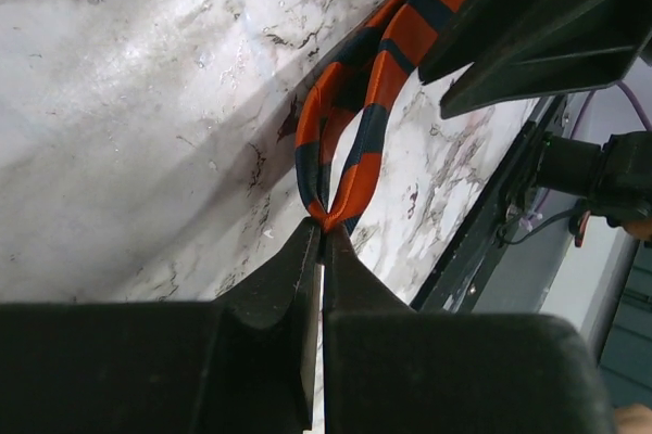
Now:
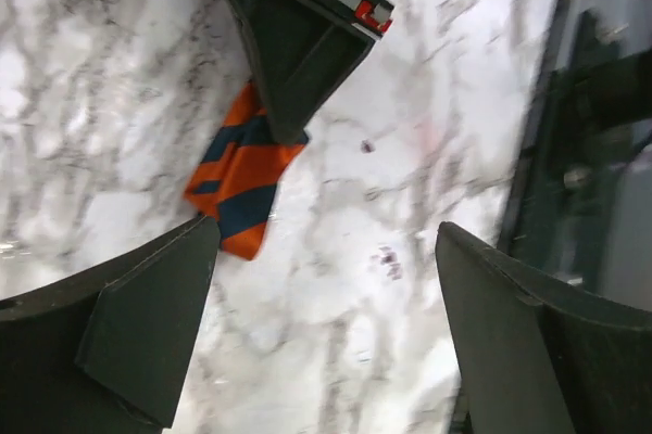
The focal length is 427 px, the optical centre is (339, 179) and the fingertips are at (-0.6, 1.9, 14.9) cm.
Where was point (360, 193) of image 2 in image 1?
[430, 122]
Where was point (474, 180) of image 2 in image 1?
[475, 169]
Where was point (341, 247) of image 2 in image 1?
[400, 161]
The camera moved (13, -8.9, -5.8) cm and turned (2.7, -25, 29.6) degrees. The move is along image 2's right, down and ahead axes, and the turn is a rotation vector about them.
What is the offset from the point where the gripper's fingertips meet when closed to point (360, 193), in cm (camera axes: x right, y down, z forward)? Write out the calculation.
Same point in image 1: (430, 122)
Lens distortion: small
Corrected for the turn = (430, 122) rotated by (-2.7, 25, -29.6) degrees = (602, 35)
Disparity in x = 602 - 360 = 242 px
Pixels from centre = 602 - 339 = 263 px
Depth = (focal length · move right - pixels from centre · move ahead) / disparity = (427 · 13 - 263 · (-5.8)) / 242 = (5551 - (-1525.4)) / 242 = 7076.4 / 242 = 29.2 cm
Right of the camera = (x - centre x) · depth / focal length = (360 - 339) · 29.2 / 427 = 1.4 cm
Down from the camera = (y - centre y) · depth / focal length = (193 - 179) · 29.2 / 427 = 1.0 cm
Offset = (right, down, depth) - fingertips = (1.4, 1.0, 29.2) - (-0.6, 1.9, 14.9) = (2.0, -0.9, 14.3) cm
Between the fingers? no
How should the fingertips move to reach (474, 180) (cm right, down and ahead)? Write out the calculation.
Same point in image 1: (475, 169)
Lens distortion: small
Corrected for the turn = (475, 169) rotated by (-2.7, 25, -29.6) degrees = (694, 48)
Disparity in x = 694 - 474 = 220 px
Pixels from centre = 694 - 339 = 355 px
Depth = (focal length · move right - pixels from centre · move ahead) / disparity = (427 · 13 - 355 · (-5.8)) / 220 = (5551 - (-2059)) / 220 = 7610 / 220 = 34.6 cm
Right of the camera = (x - centre x) · depth / focal length = (474 - 339) · 34.6 / 427 = 10.9 cm
Down from the camera = (y - centre y) · depth / focal length = (180 - 179) · 34.6 / 427 = 0.1 cm
Offset = (right, down, depth) - fingertips = (10.9, 0.1, 34.6) - (-0.6, 1.9, 14.9) = (11.5, -1.8, 19.7) cm
Between the fingers? no
